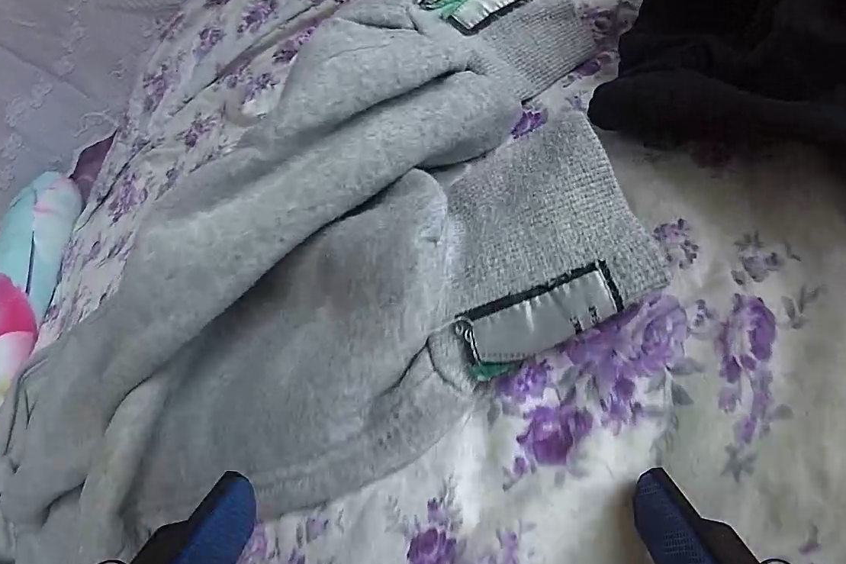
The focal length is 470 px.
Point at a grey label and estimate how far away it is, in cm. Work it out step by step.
Pixel: (544, 312)
Edge pixels: (464, 350), (617, 285)
Apparent size = √((617 - 464)² + (350 - 285)²) = 166 px
Physical size ≈ 4.5 cm
Depth = focal length × physical size / apparent size = 470 × 4.5 / 166 = 12.7 cm
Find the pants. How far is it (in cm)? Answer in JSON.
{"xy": [307, 282], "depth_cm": 16.6}
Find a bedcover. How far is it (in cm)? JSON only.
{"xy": [788, 396], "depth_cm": 9.2}
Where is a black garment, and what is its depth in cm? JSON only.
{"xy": [773, 30], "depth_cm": 9.3}
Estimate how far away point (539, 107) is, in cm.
18.4
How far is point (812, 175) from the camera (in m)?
0.107
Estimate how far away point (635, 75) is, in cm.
13.9
